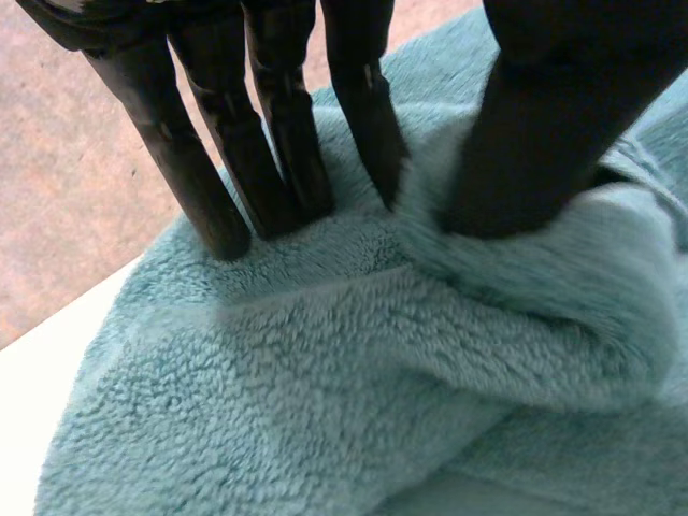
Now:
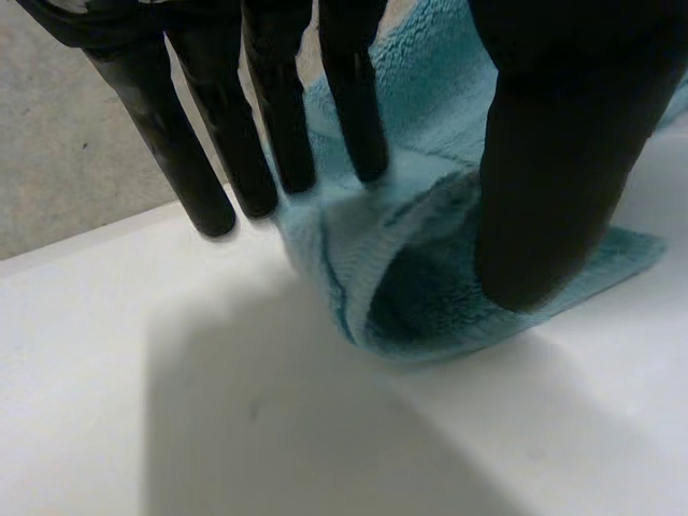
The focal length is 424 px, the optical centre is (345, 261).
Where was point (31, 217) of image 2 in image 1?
[109, 243]
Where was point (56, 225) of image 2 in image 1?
[130, 245]
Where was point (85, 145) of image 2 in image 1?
[133, 172]
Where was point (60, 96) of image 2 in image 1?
[103, 135]
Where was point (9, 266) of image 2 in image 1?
[105, 288]
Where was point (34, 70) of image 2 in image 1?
[77, 119]
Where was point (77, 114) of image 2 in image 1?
[120, 147]
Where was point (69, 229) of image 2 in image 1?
[140, 246]
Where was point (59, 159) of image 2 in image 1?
[117, 190]
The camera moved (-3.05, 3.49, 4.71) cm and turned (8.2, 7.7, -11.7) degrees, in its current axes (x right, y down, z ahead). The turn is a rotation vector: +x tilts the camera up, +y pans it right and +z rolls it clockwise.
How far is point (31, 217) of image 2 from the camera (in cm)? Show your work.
In image 1: (109, 243)
Lens distortion: small
With the camera's turn undone = (109, 243) rotated by (-8.2, -7.7, 11.7) degrees = (33, 247)
Disparity in y = 247 - 217 = 30 px
Pixels from centre = 247 - 261 = -14 px
Depth = (focal length * move down - pixels from centre * move ahead) / disparity = (424 * 3.49 - (-14) * 4.71) / 30 = (1479.76 - (-65.94)) / 30 = 1545.7 / 30 = 51.5 cm
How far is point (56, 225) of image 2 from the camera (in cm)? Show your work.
In image 1: (130, 245)
Lens distortion: small
With the camera's turn undone = (130, 245) rotated by (-8.2, -7.7, 11.7) degrees = (56, 254)
Disparity in y = 254 - 225 = 29 px
Pixels from centre = 254 - 261 = -7 px
Depth = (focal length * move down - pixels from centre * move ahead) / disparity = (424 * 3.49 - (-7) * 4.71) / 29 = (1479.76 - (-32.97)) / 29 = 1512.73 / 29 = 52.2 cm
